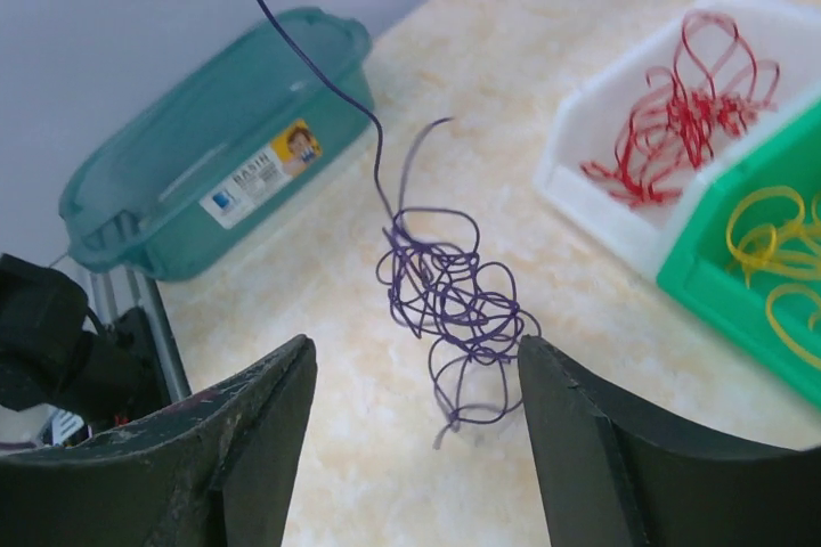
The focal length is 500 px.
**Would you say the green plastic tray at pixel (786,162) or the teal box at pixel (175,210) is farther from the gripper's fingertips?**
The teal box

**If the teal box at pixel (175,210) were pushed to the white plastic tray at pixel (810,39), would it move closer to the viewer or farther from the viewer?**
Closer

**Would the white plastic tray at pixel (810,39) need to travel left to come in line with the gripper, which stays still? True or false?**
True

